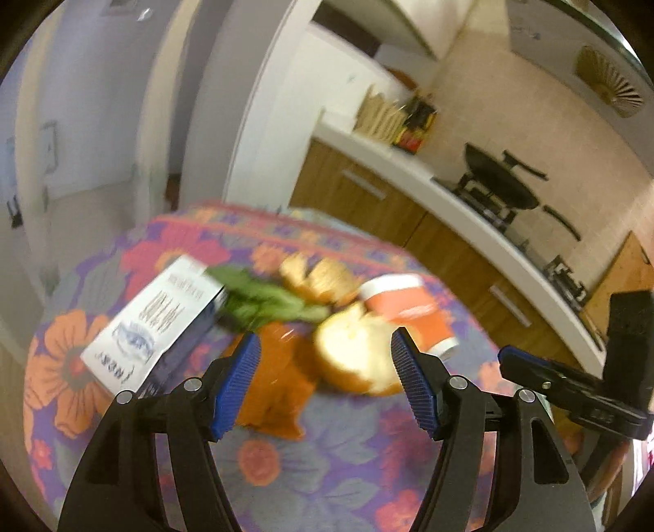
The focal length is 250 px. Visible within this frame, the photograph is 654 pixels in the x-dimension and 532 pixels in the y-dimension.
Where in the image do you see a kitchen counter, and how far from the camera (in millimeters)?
(450, 197), 541 millimeters

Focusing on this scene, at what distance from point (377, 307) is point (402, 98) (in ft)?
3.101

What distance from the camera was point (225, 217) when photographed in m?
0.329

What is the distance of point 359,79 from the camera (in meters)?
0.613

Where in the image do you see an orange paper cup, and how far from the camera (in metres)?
(405,311), 0.273 metres

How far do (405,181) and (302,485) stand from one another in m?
0.592

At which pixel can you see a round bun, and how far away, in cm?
[319, 278], 26.0 cm

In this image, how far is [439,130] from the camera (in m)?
0.929

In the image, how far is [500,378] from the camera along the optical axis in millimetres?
288

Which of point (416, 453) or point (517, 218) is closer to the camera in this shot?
point (416, 453)

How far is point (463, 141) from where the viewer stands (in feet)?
2.889

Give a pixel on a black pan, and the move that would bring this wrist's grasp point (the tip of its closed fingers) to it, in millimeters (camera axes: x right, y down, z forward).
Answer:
(499,180), offset (501, -297, 440)

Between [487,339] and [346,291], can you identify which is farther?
[487,339]

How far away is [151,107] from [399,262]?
0.813 meters

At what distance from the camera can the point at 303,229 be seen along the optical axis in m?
0.374

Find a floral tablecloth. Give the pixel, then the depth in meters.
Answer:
(327,446), 0.165 meters

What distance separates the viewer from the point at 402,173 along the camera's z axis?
54.8 centimetres

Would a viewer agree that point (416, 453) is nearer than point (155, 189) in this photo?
Yes

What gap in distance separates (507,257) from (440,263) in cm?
17.1

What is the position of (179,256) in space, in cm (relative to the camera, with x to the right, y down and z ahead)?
(-16.7, -1.6, 24.9)

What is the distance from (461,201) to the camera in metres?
0.550

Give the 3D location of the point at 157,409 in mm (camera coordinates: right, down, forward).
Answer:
(-58, 47, 61)
